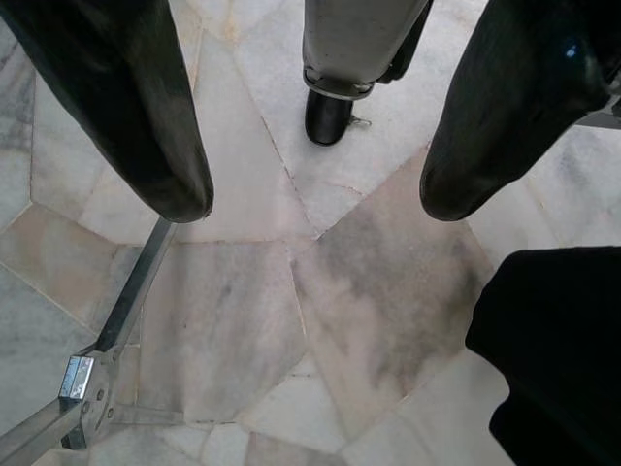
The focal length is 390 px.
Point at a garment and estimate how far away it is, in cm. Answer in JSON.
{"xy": [70, 36], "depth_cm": 7.0}
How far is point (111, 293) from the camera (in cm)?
63.1
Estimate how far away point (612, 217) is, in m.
0.638
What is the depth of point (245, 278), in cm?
63.3
